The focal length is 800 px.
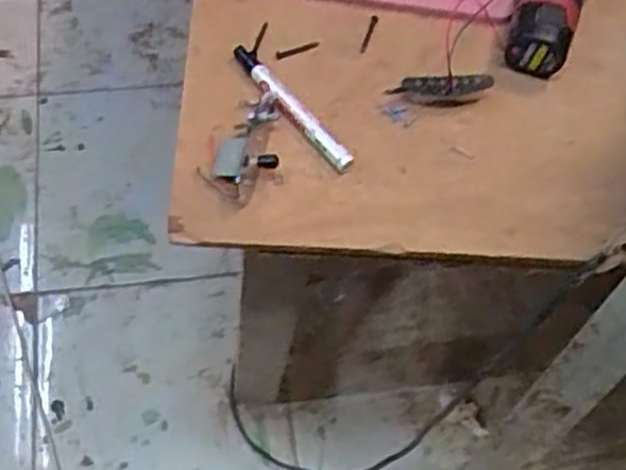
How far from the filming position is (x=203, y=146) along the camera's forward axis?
645mm

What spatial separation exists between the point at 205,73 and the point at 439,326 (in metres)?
0.795

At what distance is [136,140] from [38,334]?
388 mm

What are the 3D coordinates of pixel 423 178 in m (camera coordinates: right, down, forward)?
(0.088, -0.045, 0.641)

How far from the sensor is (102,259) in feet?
4.373

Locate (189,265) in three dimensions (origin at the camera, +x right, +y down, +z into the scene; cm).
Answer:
(-20.7, 5.1, 133.2)

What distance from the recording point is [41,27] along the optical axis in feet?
4.861

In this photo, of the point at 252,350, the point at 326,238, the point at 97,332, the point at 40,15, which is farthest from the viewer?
the point at 40,15

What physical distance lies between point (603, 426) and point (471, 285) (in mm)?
293

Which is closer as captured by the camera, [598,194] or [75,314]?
[598,194]

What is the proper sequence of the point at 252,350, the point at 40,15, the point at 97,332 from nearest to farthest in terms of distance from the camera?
the point at 252,350
the point at 97,332
the point at 40,15

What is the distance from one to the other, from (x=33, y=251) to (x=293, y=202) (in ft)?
2.786

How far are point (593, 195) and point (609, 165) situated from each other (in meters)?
0.031

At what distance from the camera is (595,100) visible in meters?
0.682

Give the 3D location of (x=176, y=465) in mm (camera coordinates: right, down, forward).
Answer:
(-207, 350, 1214)

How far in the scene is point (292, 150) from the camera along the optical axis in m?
0.638

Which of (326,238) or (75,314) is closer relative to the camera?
(326,238)

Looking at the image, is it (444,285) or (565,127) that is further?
(444,285)

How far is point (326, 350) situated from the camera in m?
1.285

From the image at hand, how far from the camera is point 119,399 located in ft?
4.097

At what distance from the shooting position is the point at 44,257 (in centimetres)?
132.6

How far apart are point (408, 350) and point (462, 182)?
0.724 metres

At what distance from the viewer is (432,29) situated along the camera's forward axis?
69.9 centimetres
